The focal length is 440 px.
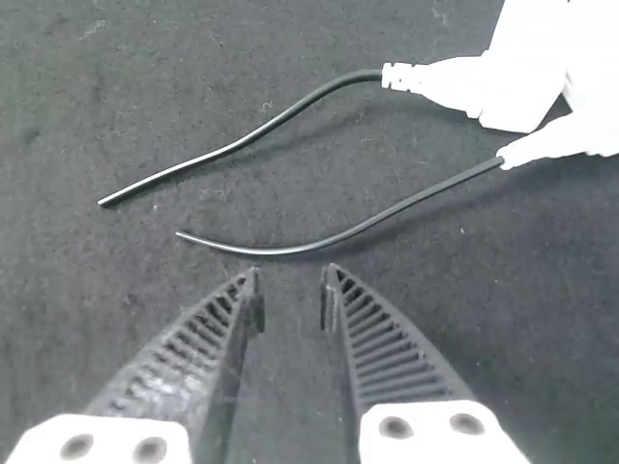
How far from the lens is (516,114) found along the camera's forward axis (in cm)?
15.9

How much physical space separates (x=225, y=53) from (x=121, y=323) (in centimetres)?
12.6

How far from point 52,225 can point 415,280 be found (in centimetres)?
15.4

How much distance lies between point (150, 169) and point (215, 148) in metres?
0.030

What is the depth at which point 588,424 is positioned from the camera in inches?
5.43

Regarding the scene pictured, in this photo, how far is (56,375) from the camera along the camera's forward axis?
0.173m

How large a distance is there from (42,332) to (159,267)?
2.14 inches

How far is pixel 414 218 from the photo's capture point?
16.6cm

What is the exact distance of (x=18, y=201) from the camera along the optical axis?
19.8 centimetres

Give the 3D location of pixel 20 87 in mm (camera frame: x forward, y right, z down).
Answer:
(217, -140, -68)

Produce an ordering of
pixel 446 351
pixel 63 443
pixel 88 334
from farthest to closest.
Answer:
pixel 88 334, pixel 446 351, pixel 63 443

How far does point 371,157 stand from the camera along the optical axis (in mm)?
175

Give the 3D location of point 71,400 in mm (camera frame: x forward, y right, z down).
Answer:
(169, -89, 67)

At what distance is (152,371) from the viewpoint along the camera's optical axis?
9.0 centimetres

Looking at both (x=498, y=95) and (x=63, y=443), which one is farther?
(x=498, y=95)

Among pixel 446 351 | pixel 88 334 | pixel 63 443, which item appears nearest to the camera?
pixel 63 443

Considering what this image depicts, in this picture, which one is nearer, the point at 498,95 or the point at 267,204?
the point at 498,95

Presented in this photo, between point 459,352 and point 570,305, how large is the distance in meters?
0.040

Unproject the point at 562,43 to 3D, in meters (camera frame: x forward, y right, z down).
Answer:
(0.151, 0.088, -0.062)

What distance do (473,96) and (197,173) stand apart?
112mm

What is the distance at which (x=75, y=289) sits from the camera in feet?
0.595

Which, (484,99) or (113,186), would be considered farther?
(113,186)

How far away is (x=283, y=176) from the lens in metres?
0.179
